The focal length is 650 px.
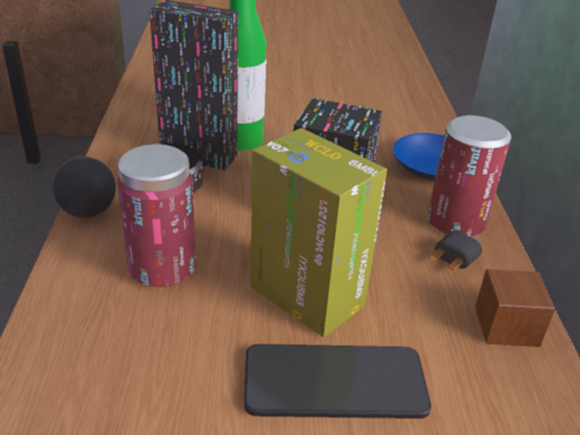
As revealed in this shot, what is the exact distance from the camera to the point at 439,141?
0.865 m

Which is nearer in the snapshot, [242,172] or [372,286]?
[372,286]

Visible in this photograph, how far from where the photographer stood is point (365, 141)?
633mm

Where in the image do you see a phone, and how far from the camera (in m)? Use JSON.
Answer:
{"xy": [334, 381], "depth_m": 0.532}

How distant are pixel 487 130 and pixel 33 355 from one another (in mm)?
485

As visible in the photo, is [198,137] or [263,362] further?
[198,137]

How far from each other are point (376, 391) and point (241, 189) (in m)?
0.329

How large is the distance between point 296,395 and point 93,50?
5.364ft

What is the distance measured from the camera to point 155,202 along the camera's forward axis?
56.3cm

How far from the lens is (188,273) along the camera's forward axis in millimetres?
631

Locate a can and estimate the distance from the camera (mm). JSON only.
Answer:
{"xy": [468, 175], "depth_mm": 667}

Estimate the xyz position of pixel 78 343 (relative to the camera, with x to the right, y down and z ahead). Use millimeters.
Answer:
(-185, 109, 564)

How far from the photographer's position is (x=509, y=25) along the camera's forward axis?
4.666ft

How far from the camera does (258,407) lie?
50.8 centimetres

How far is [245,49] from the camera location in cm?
77.2

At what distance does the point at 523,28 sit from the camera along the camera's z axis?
1.347m

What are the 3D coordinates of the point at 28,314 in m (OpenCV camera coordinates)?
(-0.238, 0.089, 0.588)

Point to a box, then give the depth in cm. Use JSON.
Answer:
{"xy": [314, 227], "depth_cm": 53.0}

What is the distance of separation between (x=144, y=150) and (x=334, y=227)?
7.77 inches

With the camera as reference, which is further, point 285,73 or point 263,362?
point 285,73
